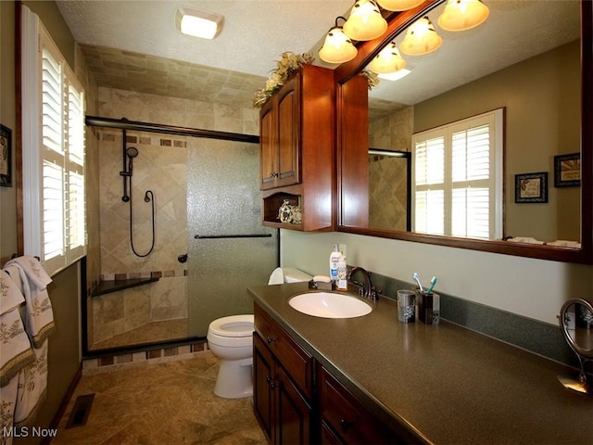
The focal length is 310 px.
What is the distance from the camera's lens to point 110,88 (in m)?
3.07

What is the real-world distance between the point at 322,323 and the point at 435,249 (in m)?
0.55

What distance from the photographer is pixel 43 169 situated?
1433 millimetres

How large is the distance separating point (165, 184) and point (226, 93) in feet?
3.83

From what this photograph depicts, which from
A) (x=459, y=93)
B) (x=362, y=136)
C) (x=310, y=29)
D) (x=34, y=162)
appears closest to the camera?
(x=459, y=93)

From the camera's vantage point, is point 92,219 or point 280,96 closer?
point 280,96

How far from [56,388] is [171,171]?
2.17 m

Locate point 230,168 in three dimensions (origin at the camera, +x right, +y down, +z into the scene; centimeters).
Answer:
(-62, -51, 289)

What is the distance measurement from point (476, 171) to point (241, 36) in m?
1.84

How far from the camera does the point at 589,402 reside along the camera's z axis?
71 cm

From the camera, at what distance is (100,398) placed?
7.07ft

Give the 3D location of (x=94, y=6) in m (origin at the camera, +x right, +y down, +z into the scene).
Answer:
(-1.22, -1.30, 1.86)

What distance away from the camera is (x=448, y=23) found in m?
1.16

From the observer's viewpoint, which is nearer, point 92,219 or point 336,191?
point 336,191

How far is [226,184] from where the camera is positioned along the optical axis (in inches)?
114

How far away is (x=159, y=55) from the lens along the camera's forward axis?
2.41 m

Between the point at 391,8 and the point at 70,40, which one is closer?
the point at 391,8

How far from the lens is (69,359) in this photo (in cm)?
212

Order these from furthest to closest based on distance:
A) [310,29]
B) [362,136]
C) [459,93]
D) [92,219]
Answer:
[92,219] → [310,29] → [362,136] → [459,93]

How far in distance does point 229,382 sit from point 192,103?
111 inches

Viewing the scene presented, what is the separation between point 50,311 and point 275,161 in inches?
59.0

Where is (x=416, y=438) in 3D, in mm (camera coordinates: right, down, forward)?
(242, 435, 620)

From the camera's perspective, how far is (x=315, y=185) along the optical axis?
1.86 m
